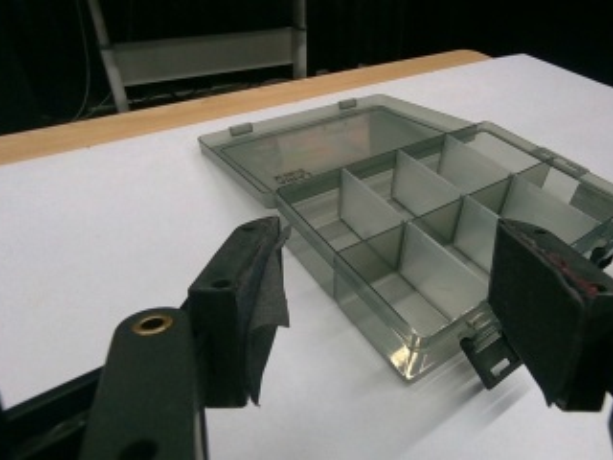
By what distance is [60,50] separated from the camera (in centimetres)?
143.7

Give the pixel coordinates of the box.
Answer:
(439,238)

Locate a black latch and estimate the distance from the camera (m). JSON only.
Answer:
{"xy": [487, 359], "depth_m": 0.185}

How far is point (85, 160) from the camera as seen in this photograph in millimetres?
351

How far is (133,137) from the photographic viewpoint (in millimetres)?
420

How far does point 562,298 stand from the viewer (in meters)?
0.070

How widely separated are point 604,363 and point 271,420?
0.151 metres

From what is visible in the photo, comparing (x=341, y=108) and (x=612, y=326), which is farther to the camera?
(x=341, y=108)

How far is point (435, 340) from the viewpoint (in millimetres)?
174

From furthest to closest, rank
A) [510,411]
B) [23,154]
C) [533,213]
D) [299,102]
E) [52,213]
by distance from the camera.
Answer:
[299,102]
[23,154]
[52,213]
[533,213]
[510,411]

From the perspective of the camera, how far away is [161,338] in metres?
0.066

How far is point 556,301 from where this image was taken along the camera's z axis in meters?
0.072

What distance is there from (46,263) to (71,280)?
0.024m

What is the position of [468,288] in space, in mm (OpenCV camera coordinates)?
(82, 30, 203)

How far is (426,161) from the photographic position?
314mm

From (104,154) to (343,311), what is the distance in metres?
0.250

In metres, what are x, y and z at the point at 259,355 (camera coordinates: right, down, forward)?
(-0.009, 0.025, 0.085)

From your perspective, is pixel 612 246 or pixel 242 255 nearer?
pixel 242 255

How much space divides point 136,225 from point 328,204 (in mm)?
129
